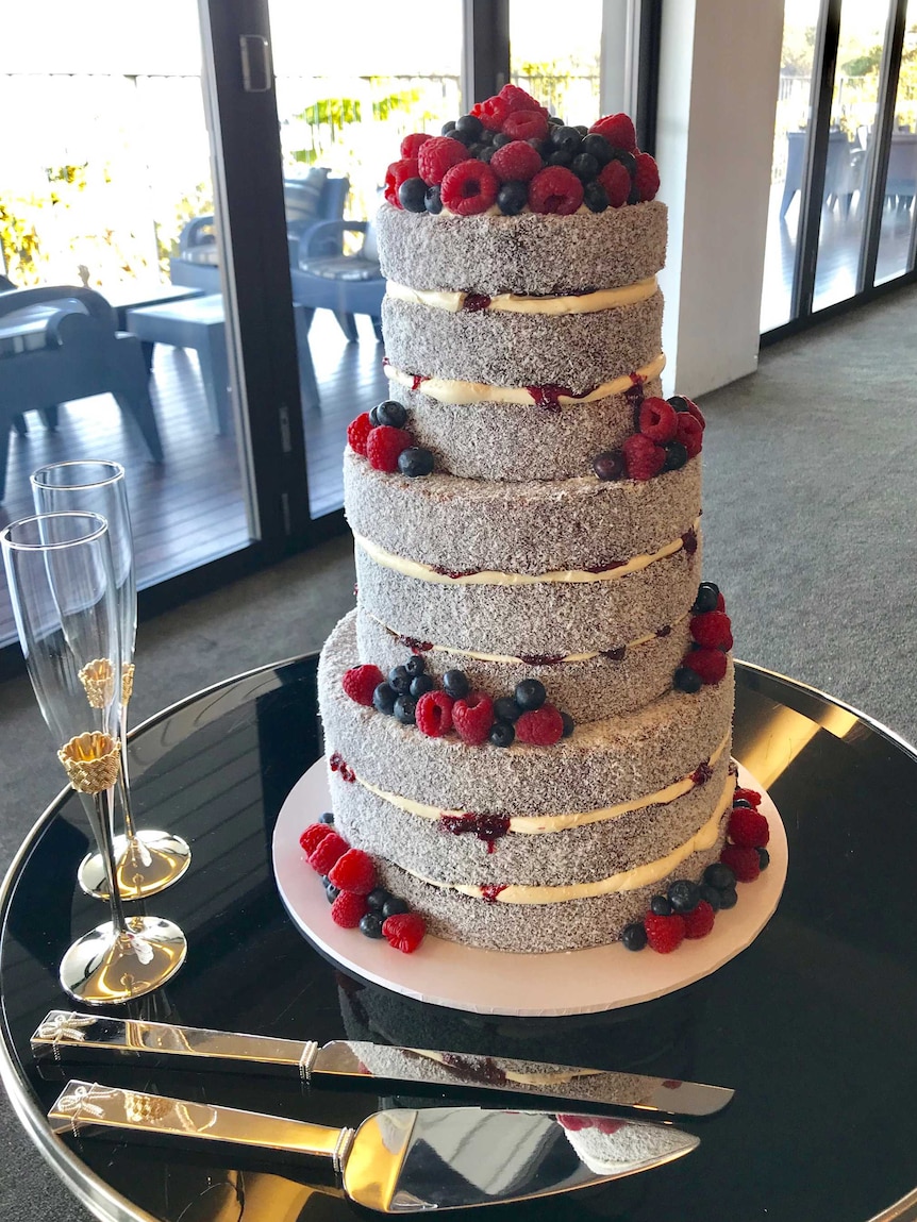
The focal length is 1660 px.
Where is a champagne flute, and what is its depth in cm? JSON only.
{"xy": [112, 503], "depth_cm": 95.1}
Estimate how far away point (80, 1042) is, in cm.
84.2
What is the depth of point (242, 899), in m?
0.950
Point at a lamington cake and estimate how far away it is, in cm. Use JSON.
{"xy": [527, 563], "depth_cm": 85.8}
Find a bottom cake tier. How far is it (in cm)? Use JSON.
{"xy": [532, 812], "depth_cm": 88.6}
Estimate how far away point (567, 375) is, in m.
0.855
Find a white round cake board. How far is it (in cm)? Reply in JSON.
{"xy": [504, 968], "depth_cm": 90.1}
